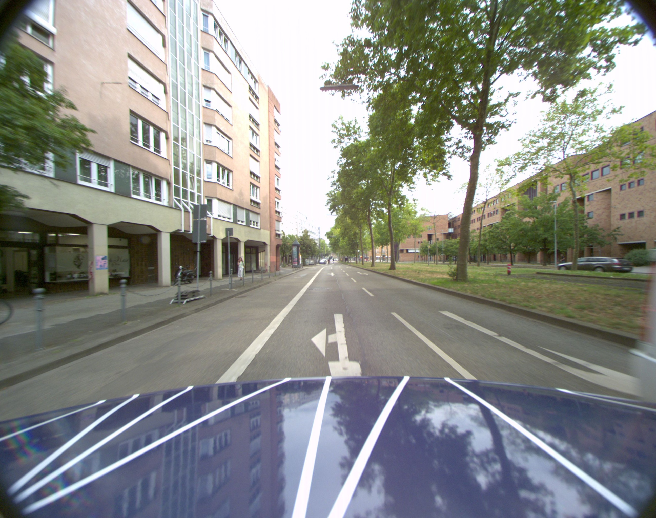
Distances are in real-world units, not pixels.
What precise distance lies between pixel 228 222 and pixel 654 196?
2076 inches

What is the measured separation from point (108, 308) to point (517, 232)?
4336 centimetres

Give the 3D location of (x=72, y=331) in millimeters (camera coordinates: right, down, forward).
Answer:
(-6082, 1652, 5454)

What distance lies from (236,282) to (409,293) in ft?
38.3

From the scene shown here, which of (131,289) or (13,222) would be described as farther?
(131,289)

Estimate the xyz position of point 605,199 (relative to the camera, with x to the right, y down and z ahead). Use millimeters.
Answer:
(45264, -10187, 37806)

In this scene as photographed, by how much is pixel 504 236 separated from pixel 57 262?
51.7 m

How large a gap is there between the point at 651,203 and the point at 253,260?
52832 mm

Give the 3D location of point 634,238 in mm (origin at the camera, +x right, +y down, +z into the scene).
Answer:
(43576, -3249, 32862)

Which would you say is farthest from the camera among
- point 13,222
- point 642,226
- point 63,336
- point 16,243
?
point 642,226

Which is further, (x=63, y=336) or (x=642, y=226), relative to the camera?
(x=642, y=226)

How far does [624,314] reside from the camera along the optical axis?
17.8 feet

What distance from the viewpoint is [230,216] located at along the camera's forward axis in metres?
19.0

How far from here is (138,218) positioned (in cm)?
1157

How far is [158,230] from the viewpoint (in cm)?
1260

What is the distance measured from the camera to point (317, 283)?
16042 mm

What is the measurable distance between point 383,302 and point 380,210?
27.8m

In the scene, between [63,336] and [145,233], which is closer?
[63,336]

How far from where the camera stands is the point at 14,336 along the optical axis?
5214 millimetres

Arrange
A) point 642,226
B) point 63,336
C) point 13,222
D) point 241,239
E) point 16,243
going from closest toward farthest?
1. point 63,336
2. point 13,222
3. point 16,243
4. point 241,239
5. point 642,226

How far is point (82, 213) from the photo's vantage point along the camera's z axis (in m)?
9.34

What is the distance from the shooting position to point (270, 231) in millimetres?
25726

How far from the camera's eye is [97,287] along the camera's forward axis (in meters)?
9.85
